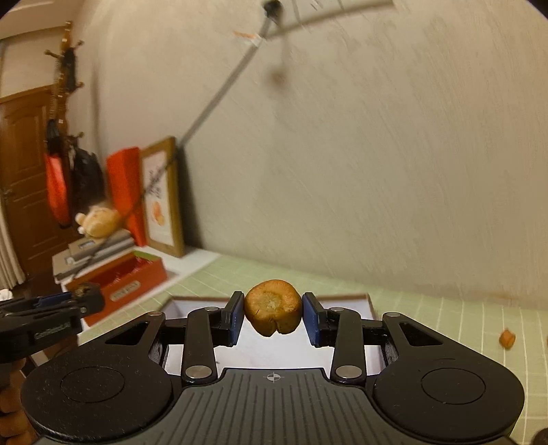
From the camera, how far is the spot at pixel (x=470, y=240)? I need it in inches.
About 12.4 in.

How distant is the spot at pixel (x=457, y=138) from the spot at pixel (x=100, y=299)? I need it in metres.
Somewhere around 0.481 m.

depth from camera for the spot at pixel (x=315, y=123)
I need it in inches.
Maybe 16.4 in.

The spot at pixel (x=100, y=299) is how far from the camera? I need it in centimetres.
19.8 cm.

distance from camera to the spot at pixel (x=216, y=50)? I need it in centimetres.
47.3 cm or so.

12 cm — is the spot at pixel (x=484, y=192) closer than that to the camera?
no

